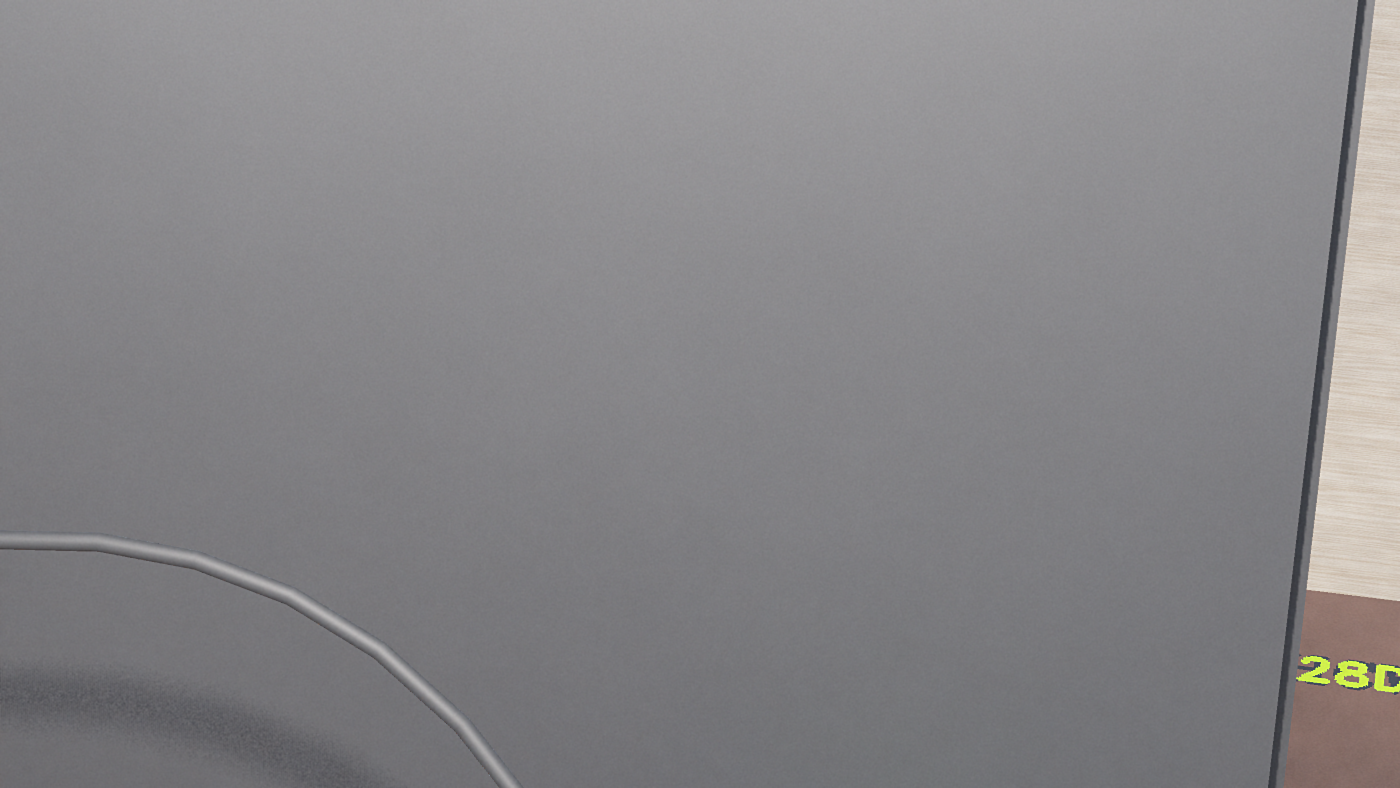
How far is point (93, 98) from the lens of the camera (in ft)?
2.969

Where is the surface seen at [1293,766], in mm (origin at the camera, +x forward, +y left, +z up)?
(1213, -170, -106)

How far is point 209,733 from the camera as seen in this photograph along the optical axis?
986mm

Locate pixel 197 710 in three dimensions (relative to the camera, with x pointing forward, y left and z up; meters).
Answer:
(0.983, 0.116, -0.073)

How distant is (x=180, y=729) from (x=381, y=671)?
0.053m

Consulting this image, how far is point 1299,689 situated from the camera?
1.247 metres

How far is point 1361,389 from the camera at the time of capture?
119.85 inches

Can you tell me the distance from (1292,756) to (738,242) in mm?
382

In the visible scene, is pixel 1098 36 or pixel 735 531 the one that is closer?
pixel 1098 36

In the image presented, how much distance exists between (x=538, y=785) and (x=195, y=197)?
164 millimetres

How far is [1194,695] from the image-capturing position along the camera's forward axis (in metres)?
0.941

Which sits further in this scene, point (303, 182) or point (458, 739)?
point (458, 739)

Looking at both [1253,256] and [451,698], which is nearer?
[1253,256]

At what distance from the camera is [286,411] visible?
93.8 centimetres

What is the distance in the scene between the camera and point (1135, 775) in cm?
95.4

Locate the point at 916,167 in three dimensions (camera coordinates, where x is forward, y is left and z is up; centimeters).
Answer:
(88.5, -4.5, 4.7)

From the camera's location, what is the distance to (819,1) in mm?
869

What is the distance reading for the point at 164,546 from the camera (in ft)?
2.866

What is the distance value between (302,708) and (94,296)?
0.113 meters

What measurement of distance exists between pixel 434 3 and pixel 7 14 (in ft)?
0.304

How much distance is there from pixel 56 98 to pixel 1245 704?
11.50 inches
